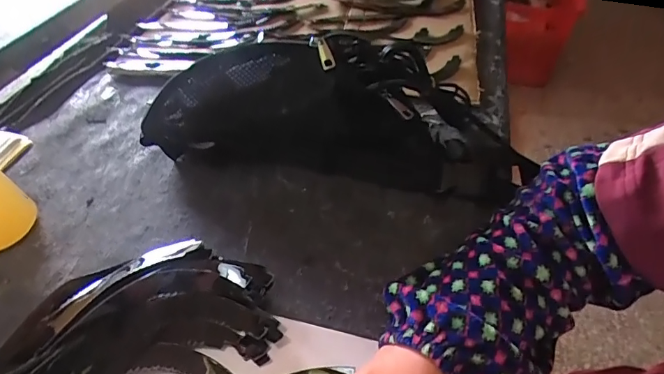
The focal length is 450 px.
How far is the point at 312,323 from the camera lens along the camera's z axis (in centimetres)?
33.6

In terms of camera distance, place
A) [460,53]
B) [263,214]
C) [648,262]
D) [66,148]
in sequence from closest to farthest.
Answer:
[648,262] < [263,214] < [66,148] < [460,53]

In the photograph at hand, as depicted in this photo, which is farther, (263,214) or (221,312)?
(263,214)

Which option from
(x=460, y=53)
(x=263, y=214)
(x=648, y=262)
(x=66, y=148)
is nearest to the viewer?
(x=648, y=262)

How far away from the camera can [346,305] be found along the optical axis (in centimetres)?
34.5

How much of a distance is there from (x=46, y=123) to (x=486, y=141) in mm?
514

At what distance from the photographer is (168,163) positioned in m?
0.469

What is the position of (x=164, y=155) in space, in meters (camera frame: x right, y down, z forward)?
(-0.177, -0.034, 0.473)

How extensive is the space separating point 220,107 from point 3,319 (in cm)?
26.8

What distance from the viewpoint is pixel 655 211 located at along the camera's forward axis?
0.876ft

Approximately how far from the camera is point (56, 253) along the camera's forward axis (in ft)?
1.300

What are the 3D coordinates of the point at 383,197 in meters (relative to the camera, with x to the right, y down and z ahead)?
(0.050, 0.010, 0.428)

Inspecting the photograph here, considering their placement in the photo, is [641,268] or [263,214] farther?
[263,214]

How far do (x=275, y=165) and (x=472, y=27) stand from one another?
0.346 meters

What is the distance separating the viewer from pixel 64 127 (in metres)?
0.531

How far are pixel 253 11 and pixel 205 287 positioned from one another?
0.594 metres

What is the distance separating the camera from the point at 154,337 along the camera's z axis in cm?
31.3

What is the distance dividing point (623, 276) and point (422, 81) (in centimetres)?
25.4

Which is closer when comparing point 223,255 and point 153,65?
point 223,255

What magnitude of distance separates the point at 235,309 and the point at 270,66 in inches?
9.70

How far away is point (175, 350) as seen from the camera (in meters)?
0.314

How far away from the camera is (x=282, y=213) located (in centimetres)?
42.1

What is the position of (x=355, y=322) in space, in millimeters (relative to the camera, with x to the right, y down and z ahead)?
(18, 102, 336)
